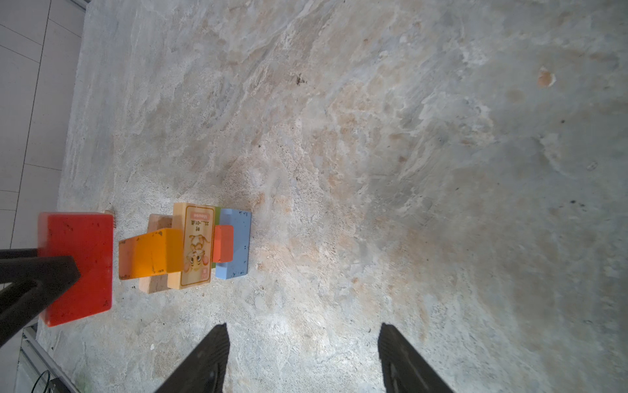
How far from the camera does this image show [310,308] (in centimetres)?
19.0

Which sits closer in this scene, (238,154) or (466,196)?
(466,196)

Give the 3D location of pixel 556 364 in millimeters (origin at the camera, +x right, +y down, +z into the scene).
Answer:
(140, 78, 120)

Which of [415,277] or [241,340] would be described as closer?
[415,277]

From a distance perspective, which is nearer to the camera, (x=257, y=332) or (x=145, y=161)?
(x=257, y=332)

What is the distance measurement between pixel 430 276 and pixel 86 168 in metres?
0.592

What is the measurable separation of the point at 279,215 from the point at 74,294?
147 mm

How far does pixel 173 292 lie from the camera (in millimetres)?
276

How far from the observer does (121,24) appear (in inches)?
16.08

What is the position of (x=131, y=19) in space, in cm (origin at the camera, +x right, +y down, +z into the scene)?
(-30.0, -32.0, 39.1)

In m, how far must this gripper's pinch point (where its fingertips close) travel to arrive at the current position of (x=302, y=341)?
0.110

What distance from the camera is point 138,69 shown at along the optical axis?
36.6 centimetres

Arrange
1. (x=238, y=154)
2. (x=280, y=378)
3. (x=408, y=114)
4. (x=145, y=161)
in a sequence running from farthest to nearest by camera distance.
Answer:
(x=145, y=161)
(x=238, y=154)
(x=280, y=378)
(x=408, y=114)

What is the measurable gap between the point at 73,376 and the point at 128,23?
59.3 cm

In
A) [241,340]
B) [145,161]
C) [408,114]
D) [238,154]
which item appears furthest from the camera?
[145,161]

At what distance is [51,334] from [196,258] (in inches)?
21.24

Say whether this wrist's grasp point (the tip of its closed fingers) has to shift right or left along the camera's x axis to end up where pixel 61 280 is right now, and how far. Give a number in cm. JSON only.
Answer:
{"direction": "left", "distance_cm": 13.3}

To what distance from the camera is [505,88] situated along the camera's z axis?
0.141 metres

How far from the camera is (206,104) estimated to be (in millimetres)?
276

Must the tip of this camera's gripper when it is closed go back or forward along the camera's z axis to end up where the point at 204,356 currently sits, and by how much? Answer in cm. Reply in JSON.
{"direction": "back", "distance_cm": 2.1}

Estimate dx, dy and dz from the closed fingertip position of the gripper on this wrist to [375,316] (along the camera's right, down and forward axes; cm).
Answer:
(5.6, 2.3, 7.1)

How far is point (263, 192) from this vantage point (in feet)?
0.734

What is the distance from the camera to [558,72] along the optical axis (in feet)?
0.427

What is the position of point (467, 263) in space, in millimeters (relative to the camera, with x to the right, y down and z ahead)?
(107, 31, 142)

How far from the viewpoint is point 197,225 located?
0.568ft

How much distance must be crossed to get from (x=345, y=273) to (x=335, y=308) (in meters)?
0.028

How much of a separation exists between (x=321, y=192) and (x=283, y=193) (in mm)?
40
